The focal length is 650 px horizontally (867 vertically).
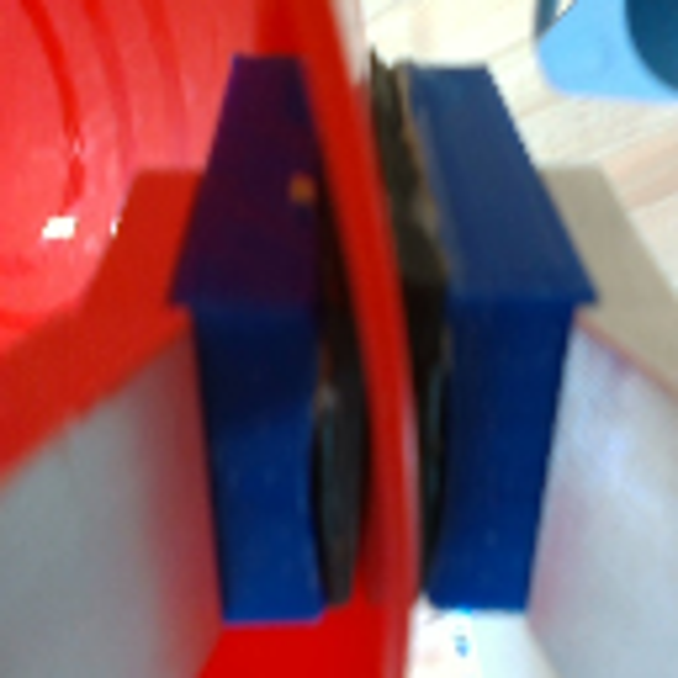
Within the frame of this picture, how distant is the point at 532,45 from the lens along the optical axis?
34.8 centimetres

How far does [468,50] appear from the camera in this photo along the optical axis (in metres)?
0.351

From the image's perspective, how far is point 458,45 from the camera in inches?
13.78

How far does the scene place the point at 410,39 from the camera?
1.140ft

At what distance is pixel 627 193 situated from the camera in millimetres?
395

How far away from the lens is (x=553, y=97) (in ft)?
1.197

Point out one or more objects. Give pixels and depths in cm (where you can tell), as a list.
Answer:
- blue cup (617, 39): 27.5 cm
- crimson dish (108, 214)

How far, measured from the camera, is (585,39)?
0.937ft

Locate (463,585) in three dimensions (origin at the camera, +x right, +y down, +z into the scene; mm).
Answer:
(13, 20, 69)

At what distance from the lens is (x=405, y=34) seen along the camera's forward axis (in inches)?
13.62

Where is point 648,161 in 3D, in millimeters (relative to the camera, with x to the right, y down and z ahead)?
(181, -77, 387)

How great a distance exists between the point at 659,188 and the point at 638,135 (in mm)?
33
